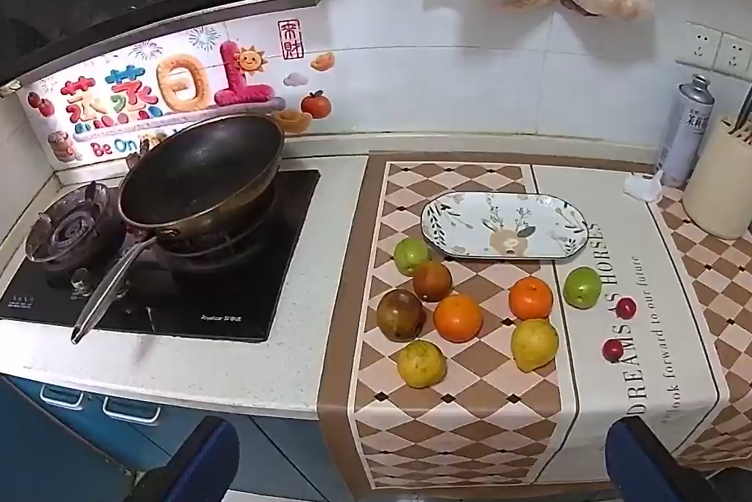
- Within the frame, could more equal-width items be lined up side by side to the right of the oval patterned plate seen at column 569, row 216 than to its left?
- No.
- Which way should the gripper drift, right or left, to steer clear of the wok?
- Right.
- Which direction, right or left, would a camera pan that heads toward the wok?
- Left.
